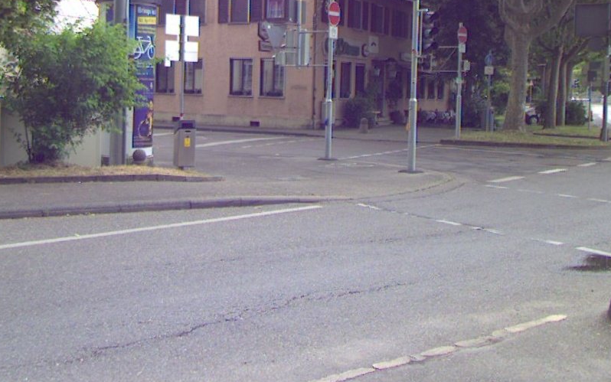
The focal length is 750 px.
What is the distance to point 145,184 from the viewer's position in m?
10.6

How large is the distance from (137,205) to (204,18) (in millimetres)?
26171

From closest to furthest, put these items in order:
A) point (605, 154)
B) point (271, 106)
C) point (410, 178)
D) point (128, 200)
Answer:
point (128, 200)
point (410, 178)
point (605, 154)
point (271, 106)

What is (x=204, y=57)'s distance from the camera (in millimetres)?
34622

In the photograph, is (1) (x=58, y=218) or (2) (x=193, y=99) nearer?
(1) (x=58, y=218)

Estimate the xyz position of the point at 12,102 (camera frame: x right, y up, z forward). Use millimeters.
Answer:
(-4587, 1311, 11341)

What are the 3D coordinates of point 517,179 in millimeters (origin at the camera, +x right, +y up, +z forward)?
(4021, 251, 14956)

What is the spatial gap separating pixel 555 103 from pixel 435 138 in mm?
23002

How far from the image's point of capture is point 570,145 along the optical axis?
83.9 feet

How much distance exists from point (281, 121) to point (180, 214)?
2406 centimetres

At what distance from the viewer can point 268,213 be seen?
959cm

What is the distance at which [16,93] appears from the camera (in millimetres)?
11905

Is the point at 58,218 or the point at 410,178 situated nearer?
the point at 58,218

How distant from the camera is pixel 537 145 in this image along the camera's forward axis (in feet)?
81.7

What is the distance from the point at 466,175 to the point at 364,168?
6.80 feet

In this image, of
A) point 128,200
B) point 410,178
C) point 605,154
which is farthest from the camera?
point 605,154

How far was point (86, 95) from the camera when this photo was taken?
38.5 ft

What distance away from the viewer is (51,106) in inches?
462

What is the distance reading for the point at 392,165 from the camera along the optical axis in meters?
16.3

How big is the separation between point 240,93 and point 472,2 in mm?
11852

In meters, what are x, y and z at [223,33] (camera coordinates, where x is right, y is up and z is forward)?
(-3.79, 6.94, 34.00)

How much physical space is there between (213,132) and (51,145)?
15.3 metres

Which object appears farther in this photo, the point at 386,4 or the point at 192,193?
the point at 386,4
